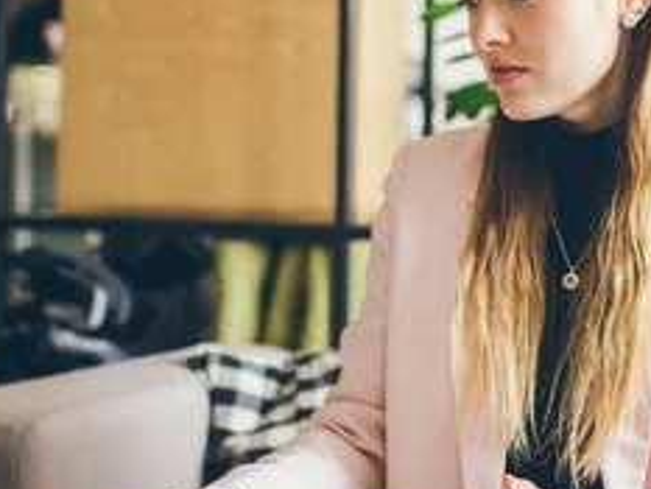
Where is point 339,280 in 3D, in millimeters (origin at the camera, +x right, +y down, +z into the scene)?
(22, 55, 2255)

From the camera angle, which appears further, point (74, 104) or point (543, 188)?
point (74, 104)

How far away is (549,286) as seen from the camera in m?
1.44

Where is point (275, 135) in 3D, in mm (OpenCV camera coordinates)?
(-78, -171, 2312)

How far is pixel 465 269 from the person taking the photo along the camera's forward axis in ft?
4.65

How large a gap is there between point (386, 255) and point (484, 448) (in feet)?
0.82

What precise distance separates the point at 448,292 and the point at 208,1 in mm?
1036

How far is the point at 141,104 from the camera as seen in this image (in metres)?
2.41

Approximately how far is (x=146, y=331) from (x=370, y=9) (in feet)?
2.04

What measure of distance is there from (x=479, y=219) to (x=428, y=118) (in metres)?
1.05

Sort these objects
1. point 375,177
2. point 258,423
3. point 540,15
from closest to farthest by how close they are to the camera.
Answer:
point 540,15 < point 258,423 < point 375,177

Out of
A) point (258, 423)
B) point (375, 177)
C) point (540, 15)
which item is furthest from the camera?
point (375, 177)

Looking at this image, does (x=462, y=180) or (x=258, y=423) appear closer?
(x=462, y=180)

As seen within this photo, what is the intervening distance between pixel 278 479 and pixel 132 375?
2.13 feet

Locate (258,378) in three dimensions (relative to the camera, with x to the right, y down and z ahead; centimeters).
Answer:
(-9, 18, 202)

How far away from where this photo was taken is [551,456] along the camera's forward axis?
1.40m

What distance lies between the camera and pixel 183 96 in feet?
7.77

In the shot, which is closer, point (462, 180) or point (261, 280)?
point (462, 180)

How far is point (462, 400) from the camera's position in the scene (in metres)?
1.39

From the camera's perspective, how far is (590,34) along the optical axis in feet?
4.46

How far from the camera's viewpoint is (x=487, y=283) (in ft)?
4.59

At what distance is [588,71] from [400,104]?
1.06 meters

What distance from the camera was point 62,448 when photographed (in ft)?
5.62
